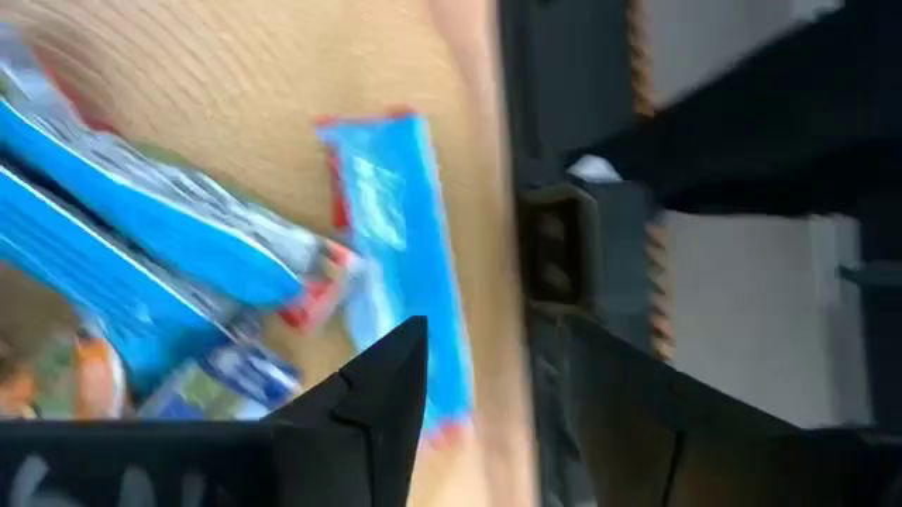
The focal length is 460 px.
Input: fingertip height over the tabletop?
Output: Around 6.6 cm.
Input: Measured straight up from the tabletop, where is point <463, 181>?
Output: Around 0.0 cm.
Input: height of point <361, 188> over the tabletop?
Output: Around 2.2 cm.
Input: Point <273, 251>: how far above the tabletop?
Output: Around 2.2 cm.
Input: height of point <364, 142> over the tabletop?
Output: Around 2.1 cm.
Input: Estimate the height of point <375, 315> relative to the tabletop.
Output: Around 2.3 cm.
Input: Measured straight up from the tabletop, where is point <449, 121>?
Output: Around 0.0 cm.
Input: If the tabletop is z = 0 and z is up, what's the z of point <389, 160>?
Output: Around 2.2 cm.
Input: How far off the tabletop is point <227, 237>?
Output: Around 2.4 cm.
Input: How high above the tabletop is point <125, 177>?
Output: Around 2.4 cm.
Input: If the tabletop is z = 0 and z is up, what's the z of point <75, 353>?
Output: Around 1.7 cm.
